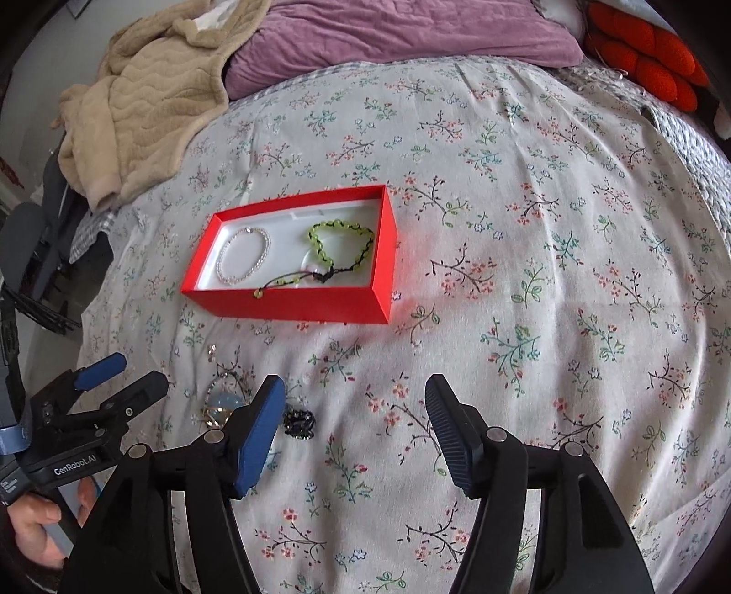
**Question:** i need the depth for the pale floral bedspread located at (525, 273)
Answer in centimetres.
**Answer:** 19.2 cm.

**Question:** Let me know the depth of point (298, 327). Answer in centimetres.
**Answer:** 23.6 cm.

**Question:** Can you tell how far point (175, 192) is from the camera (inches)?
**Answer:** 16.2 in.

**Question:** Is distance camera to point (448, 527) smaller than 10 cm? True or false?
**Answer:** False.

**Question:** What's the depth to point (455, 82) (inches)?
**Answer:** 11.0 in.

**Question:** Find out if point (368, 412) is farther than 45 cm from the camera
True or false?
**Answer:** False.

